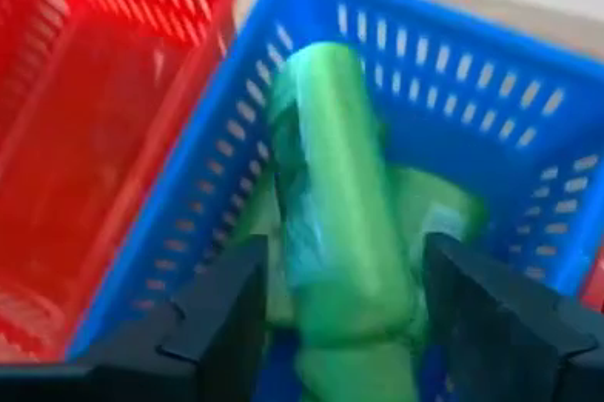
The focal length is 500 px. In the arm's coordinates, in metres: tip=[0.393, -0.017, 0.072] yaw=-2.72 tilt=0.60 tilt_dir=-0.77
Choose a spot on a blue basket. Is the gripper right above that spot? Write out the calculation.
Blue basket: pixel (512, 116)
Spot straight below the gripper: (374, 265)
Offset right in the image ≈ 0.042 m
Offset up in the image ≈ 0.048 m
Image right, in the arm's axes = (cos(yaw), sin(yaw)) = (cos(-2.72), sin(-2.72)) = (-0.912, -0.409)
Image up, in the arm's axes = (-sin(yaw), cos(yaw)) = (0.409, -0.912)
Move = offset right × image right + offset up × image up = 0.042 × (-0.912, -0.409) + 0.048 × (0.409, -0.912) = (-0.019, -0.061) m
New position = tip + move = (0.393, -0.017) + (-0.019, -0.061) = (0.374, -0.078) m
Length of the move = √((-0.019)² + (-0.061)²) = 0.064 m
Lined up (within 0.02 m)? 0.064 ≥ 0.02, so no
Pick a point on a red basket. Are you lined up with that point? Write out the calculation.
Red basket: pixel (25, 31)
Spot straight below the gripper: (374, 265)
Offset right in the image ≈ -0.152 m
Offset up in the image ≈ 0.099 m
Image right, in the arm's axes = (cos(yaw), sin(yaw)) = (cos(-2.72), sin(-2.72)) = (-0.912, -0.409)
Image up, in the arm's axes = (-sin(yaw), cos(yaw)) = (0.409, -0.912)
Move = offset right × image right + offset up × image up = -0.152 × (-0.912, -0.409) + 0.099 × (0.409, -0.912) = (0.179, -0.028) m
New position = tip + move = (0.393, -0.017) + (0.179, -0.028) = (0.572, -0.045) m
Length of the move = √(0.179² + (-0.028)²) = 0.181 m
Lined up (within 0.02 m)? 0.181 ≥ 0.02, so no
